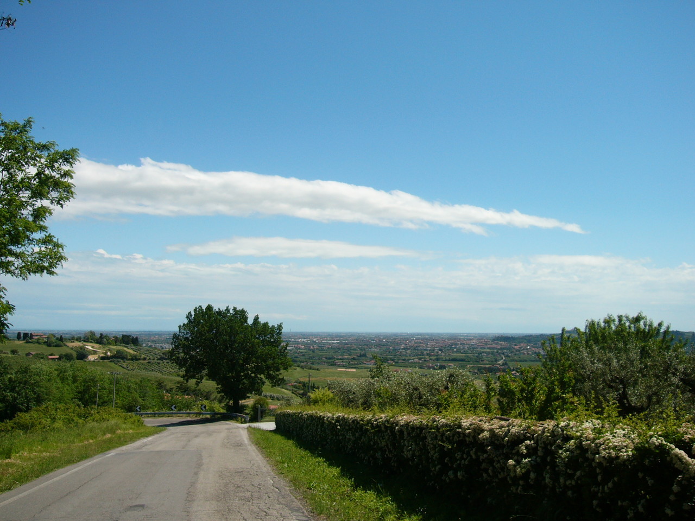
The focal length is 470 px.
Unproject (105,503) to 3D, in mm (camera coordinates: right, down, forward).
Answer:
(-4573, 4603, 8844)

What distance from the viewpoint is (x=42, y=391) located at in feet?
248

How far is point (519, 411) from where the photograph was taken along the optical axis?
909 cm

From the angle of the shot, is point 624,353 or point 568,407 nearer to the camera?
point 568,407

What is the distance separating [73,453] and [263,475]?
324 inches

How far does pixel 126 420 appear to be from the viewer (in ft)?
110

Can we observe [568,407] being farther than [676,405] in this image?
No

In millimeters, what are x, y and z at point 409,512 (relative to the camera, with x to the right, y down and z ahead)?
(1011, 4136, 7672)

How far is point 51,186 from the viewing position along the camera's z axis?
20.0 m

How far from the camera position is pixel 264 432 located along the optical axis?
30.1 m

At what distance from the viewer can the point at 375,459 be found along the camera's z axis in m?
11.5

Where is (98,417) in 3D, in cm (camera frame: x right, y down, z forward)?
(-1676, 1056, 3142)

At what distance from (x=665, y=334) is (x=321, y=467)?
21911 millimetres

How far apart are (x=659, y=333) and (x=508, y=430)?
1030 inches

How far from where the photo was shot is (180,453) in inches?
688

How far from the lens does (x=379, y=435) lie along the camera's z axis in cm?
1125

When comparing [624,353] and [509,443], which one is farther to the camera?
[624,353]

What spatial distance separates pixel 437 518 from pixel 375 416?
520cm

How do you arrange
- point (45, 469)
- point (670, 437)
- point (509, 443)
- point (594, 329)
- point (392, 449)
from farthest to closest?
point (594, 329)
point (45, 469)
point (392, 449)
point (509, 443)
point (670, 437)

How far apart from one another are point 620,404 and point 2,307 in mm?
21332

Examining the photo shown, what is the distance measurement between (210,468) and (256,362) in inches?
1680

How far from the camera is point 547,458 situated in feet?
18.9

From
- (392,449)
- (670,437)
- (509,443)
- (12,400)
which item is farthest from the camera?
(12,400)
